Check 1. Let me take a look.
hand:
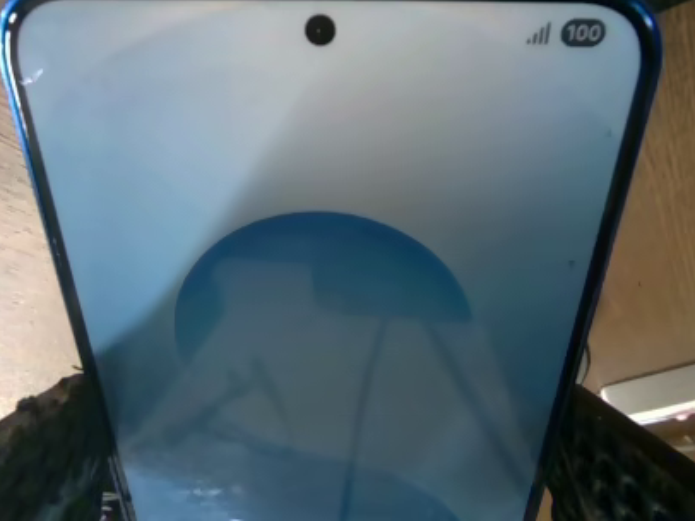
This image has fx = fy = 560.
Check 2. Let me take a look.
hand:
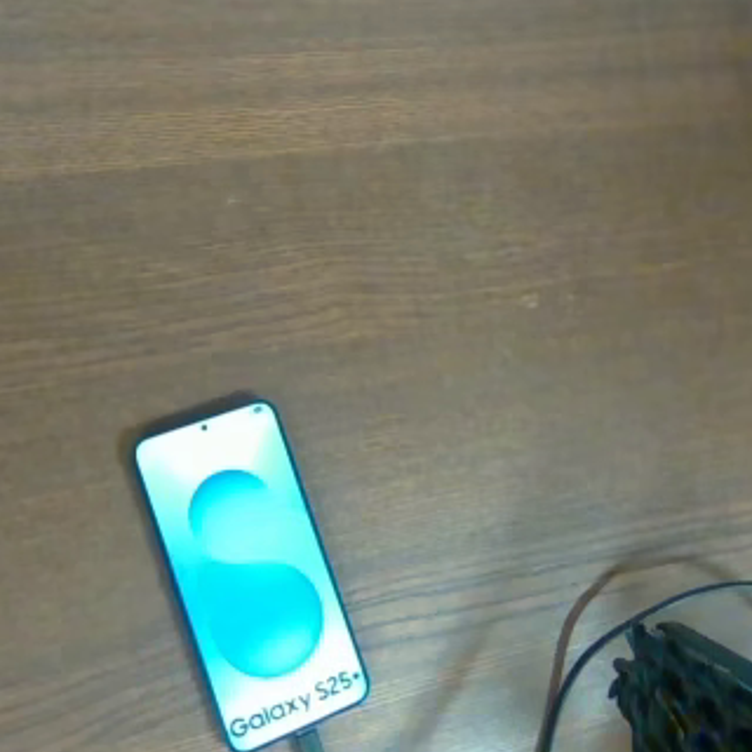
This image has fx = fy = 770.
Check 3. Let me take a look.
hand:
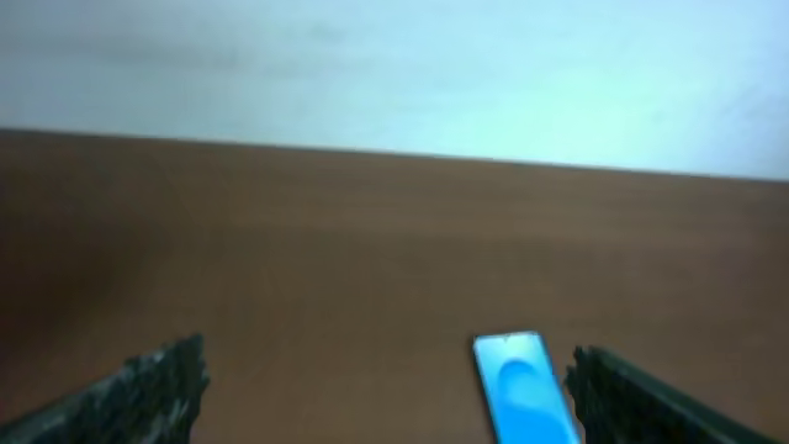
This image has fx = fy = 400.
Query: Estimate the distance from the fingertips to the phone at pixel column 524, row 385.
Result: 0.344 m
